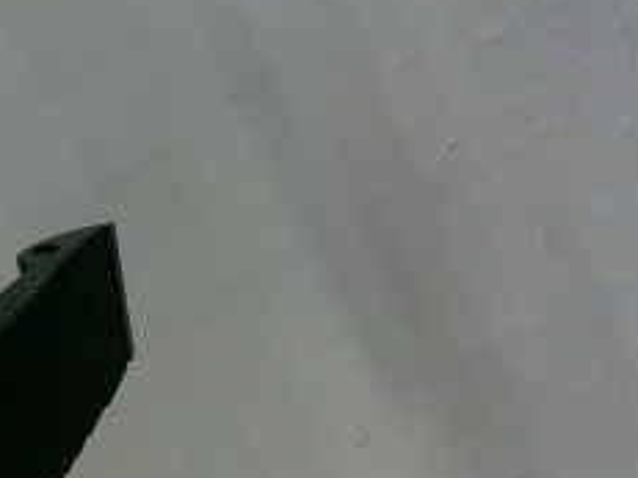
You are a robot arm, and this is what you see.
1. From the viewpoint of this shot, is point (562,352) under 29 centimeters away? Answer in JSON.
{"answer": true}
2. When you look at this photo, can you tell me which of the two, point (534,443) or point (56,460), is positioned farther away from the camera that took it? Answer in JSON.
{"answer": "point (534,443)"}
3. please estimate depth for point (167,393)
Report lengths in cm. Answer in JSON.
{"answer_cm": 20}
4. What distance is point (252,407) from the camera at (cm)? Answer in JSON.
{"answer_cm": 20}
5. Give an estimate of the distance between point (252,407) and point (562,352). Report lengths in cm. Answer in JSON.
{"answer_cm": 10}
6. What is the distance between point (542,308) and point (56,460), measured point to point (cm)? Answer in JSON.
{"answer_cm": 15}
